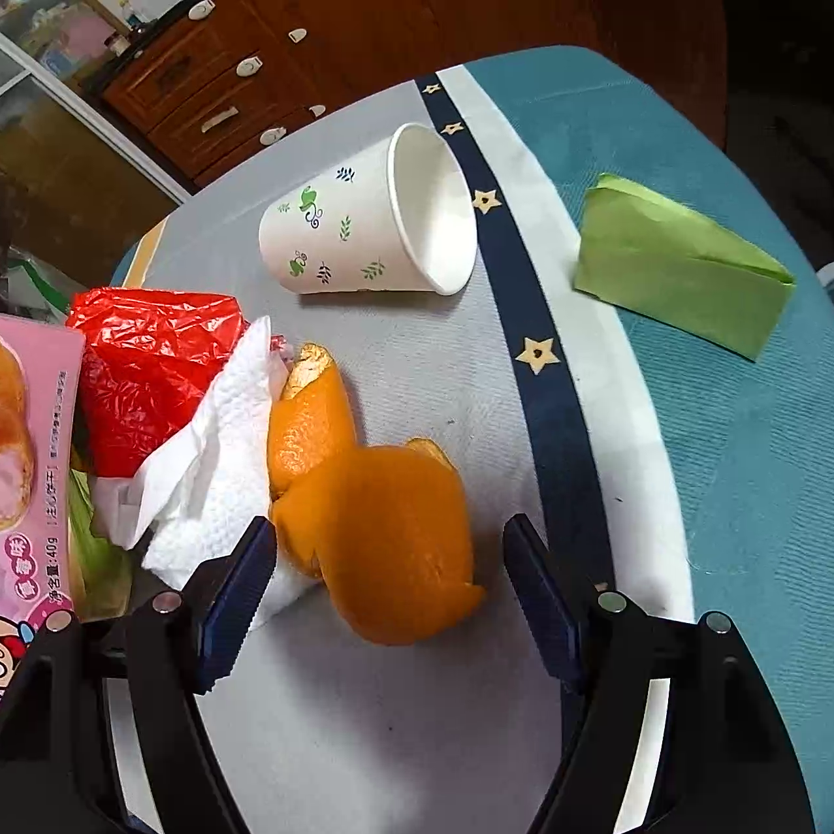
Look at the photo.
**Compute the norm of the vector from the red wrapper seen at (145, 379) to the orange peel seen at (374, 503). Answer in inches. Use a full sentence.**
Measured point to point, the red wrapper seen at (145, 379) and the orange peel seen at (374, 503) are 4.1 inches apart.

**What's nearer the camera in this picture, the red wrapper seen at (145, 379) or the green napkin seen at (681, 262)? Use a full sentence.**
Looking at the red wrapper seen at (145, 379) and the green napkin seen at (681, 262), the camera sits closer to the green napkin.

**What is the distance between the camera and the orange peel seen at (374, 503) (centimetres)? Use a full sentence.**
The range from the camera to the orange peel seen at (374, 503) is 10.8 centimetres.

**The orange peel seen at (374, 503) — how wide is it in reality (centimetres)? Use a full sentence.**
To fit around the orange peel seen at (374, 503), the fingers should spread 4.6 centimetres.

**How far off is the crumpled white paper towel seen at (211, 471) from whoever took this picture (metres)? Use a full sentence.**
The distance from the camera to the crumpled white paper towel seen at (211, 471) is 0.131 metres.

